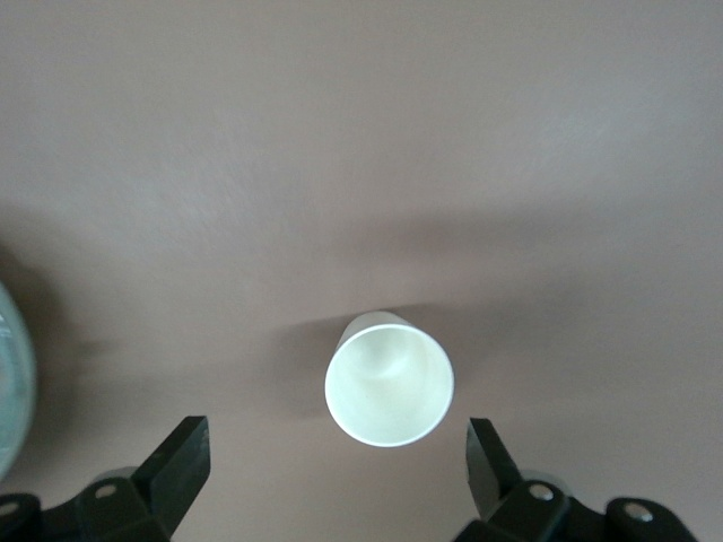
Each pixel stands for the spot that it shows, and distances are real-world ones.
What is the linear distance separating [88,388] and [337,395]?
0.663ft

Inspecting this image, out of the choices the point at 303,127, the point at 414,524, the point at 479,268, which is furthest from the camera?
the point at 414,524

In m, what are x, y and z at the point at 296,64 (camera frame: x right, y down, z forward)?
(-0.049, -0.150, 0.310)

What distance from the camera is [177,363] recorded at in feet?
1.09

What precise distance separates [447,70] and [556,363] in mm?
243

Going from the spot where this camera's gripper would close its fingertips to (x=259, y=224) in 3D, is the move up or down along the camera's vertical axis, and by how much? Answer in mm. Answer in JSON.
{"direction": "up", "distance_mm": 101}

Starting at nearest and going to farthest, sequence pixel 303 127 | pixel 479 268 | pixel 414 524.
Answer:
1. pixel 303 127
2. pixel 479 268
3. pixel 414 524

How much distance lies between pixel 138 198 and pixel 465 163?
24.2 cm

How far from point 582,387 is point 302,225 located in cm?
26.3

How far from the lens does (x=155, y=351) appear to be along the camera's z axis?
13.06 inches

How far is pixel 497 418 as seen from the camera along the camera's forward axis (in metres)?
0.36

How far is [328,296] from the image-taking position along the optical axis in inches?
13.17

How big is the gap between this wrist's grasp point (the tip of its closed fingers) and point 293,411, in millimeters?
192

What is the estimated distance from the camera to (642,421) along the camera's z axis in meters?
0.37

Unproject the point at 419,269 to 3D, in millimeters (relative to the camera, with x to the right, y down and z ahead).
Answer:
(42, -5, 336)

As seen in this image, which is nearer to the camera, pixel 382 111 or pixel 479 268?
pixel 382 111

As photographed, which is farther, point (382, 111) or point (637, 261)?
point (637, 261)

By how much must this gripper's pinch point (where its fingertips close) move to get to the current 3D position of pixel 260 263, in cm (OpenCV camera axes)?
(-6.8, -7.1, 16.4)

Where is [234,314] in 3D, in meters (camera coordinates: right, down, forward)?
(-0.099, 0.029, 0.332)

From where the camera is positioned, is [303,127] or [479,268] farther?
[479,268]

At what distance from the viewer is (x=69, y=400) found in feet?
1.09

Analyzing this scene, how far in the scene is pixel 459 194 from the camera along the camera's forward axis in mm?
331

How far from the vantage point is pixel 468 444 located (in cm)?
14.8

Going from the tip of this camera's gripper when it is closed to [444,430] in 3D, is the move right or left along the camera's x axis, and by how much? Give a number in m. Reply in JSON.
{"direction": "right", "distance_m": 0.075}

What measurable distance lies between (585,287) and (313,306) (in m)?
0.22

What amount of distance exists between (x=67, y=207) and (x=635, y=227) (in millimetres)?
430

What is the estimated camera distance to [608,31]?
0.32 m
